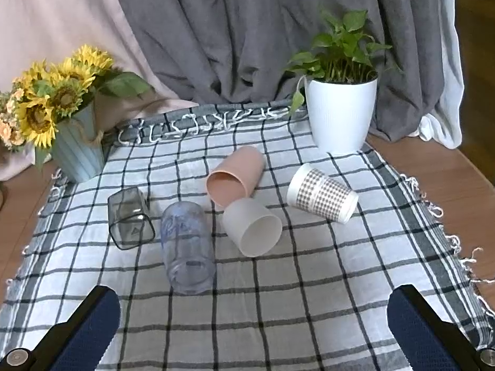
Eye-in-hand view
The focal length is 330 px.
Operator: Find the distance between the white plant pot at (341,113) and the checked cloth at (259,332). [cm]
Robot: 39.6 centimetres.
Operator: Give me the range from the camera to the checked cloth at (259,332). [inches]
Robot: 14.2 inches.
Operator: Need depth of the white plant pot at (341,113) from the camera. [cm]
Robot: 55.8 centimetres.
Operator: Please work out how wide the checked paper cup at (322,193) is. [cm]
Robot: 6.0 centimetres.
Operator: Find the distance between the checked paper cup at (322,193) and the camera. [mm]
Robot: 463 millimetres.
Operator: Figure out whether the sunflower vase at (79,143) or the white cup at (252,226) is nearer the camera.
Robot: The white cup.
